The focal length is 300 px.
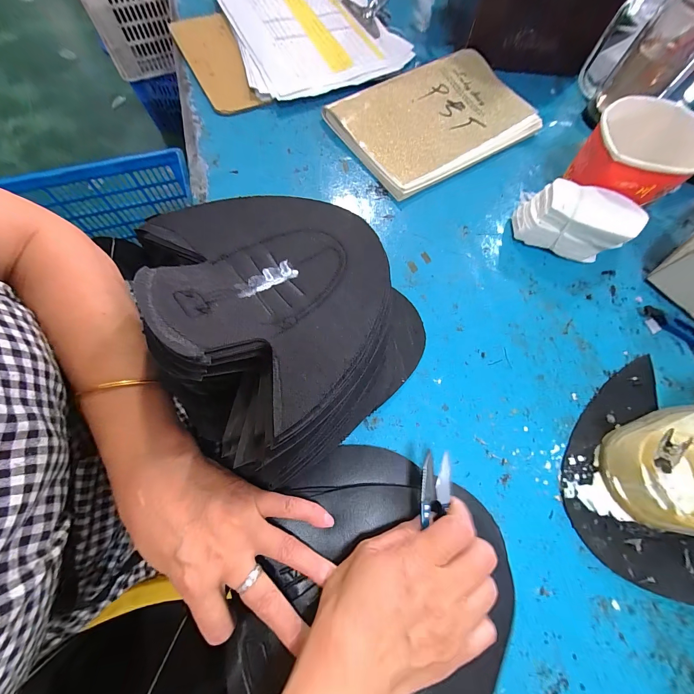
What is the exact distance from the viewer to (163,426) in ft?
0.73

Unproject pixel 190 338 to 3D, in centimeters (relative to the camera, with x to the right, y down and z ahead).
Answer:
(-9.0, -0.5, 17.5)

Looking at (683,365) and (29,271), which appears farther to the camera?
(683,365)

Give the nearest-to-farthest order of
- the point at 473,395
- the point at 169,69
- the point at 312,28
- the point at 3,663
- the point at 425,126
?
the point at 3,663 → the point at 473,395 → the point at 425,126 → the point at 312,28 → the point at 169,69

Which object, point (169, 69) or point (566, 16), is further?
point (169, 69)

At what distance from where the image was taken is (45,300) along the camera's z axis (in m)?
0.22

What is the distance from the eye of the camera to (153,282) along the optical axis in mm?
198

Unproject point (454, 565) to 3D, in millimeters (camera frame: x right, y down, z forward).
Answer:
(70, 142, 197)

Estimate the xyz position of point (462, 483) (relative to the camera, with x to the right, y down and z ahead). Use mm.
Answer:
(101, 120, 264)

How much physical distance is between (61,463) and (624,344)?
0.50 m

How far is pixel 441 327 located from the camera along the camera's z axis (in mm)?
317

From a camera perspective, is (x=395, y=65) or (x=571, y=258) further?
(x=395, y=65)

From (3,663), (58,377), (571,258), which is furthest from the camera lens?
(571,258)

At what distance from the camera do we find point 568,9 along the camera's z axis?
0.41 meters

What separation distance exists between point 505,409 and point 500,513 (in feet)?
0.30

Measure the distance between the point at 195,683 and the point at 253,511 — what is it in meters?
0.46

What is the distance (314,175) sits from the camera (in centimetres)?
38.6

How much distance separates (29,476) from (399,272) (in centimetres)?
32.9

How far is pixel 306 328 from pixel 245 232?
4.02 inches

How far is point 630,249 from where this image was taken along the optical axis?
0.37m

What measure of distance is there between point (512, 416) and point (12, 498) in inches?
13.96

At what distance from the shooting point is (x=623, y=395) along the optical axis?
0.977 ft

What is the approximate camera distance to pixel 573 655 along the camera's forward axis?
227 millimetres
